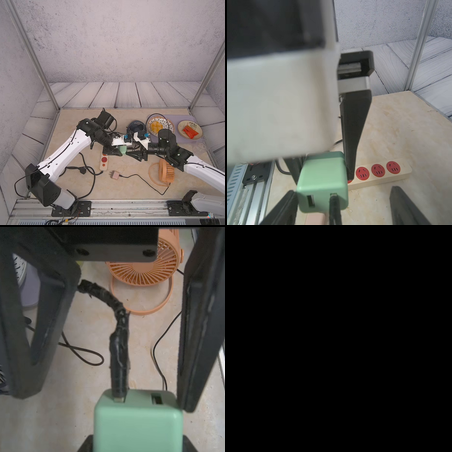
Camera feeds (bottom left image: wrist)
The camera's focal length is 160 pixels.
From where the picture was taken, pixel (158,266) is about 0.287 meters away.
From where the picture was taken, pixel (28,368) is about 0.073 meters away.
From where the picture was taken, pixel (114,396) is about 0.076 meters away.
